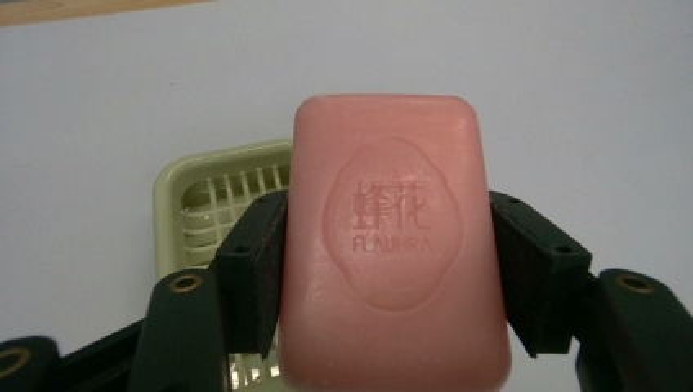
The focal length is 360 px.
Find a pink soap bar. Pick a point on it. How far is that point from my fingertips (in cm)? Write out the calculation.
Where the fingertips would meet: at (376, 219), depth ≈ 11.4 cm
Pink soap bar: at (393, 319), depth ≈ 7.0 cm
Forward = object depth - fingertip depth = 7.0 - 11.4 = -4.4 cm
Right of the fingertips ≈ 0.0 cm
Down from the fingertips ≈ 1.7 cm
Straight-line distance = √(forward² + right² + down²) = √((-4.4)² + 0.0² + 1.7²) = 4.7 cm
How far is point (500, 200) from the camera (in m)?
0.087
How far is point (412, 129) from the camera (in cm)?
8.3
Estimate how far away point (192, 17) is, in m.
0.283
